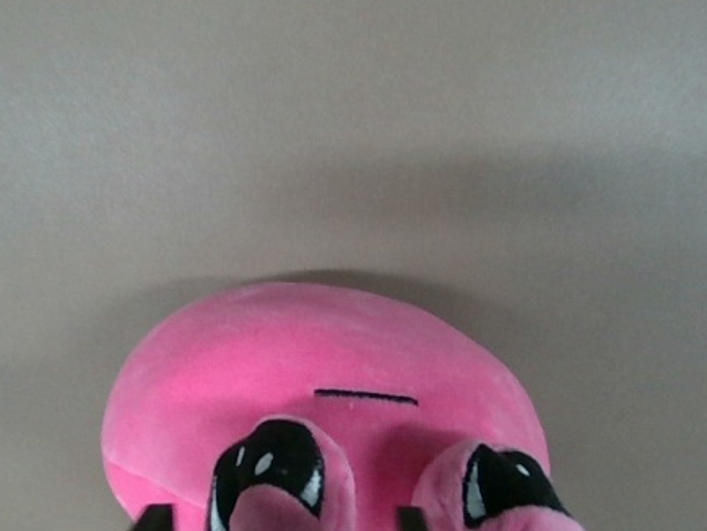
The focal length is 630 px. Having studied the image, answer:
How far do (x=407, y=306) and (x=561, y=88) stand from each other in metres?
0.130

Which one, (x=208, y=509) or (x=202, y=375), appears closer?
(x=208, y=509)

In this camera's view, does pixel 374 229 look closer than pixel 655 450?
Yes

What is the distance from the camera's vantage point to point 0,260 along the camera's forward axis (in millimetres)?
306

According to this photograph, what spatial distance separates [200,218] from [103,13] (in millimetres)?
102

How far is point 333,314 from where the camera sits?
0.236 metres

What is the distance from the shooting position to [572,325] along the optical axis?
0.340 m

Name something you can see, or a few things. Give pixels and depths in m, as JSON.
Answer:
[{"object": "pink toy", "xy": [317, 444], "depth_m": 0.165}]

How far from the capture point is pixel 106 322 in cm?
31.6

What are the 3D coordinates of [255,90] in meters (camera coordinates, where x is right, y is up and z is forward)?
(-0.047, 0.083, 0.305)

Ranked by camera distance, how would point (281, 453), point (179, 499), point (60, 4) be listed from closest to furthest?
point (281, 453) → point (179, 499) → point (60, 4)

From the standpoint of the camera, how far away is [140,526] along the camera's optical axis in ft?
0.451

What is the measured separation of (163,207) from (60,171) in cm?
5.1

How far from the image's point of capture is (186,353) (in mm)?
237

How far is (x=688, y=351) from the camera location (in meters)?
0.350

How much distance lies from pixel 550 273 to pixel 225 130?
180 millimetres

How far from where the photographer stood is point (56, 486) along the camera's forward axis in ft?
1.072

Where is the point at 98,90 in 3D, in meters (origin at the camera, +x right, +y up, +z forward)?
(-0.120, 0.082, 0.298)
